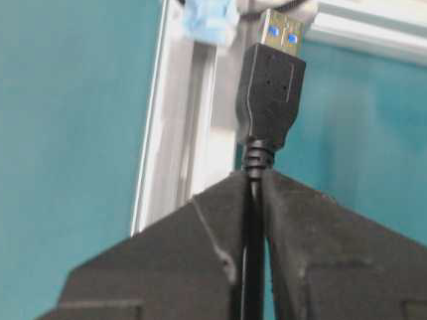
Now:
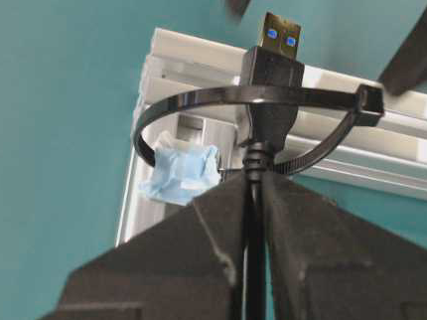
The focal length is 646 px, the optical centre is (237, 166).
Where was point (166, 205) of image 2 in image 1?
[194, 43]
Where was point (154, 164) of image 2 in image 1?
[184, 6]
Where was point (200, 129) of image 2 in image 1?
out of view
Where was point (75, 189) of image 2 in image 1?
[116, 45]
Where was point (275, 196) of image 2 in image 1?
on the gripper
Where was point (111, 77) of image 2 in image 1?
out of view
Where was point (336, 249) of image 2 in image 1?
on the gripper
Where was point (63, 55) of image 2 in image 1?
out of view
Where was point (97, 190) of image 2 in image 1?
[134, 47]
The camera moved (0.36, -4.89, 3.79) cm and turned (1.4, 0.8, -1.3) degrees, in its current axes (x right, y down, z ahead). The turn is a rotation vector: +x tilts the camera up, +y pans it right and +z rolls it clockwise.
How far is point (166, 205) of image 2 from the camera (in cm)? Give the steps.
Same point in image 1: (194, 43)
Lens distortion: small
Corrected for the turn = (194, 43) rotated by (-1.4, -0.8, 1.3) degrees = (188, 58)
Shift in y = 58 − 205 = -147 px
Pixels from centre = 58 − 166 = -108 px
Depth = (focal length × move down − pixels from centre × move ahead) / shift = (646 × (-4.89) − (-108) × 3.79) / (-147) = (-3158.94 − (-409.32)) / (-147) = -2749.62 / (-147) = 18.7 cm
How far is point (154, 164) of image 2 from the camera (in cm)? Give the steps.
Same point in image 1: (184, 6)
Lens distortion: small
Corrected for the turn = (184, 6) rotated by (-1.4, -0.8, 1.3) degrees = (179, 21)
Shift in y = 21 − 164 = -143 px
Pixels from centre = 21 − 166 = -145 px
Depth = (focal length × move down − pixels from centre × move ahead) / shift = (646 × (-4.89) − (-145) × 3.79) / (-143) = (-3158.94 − (-549.55)) / (-143) = -2609.39 / (-143) = 18.2 cm
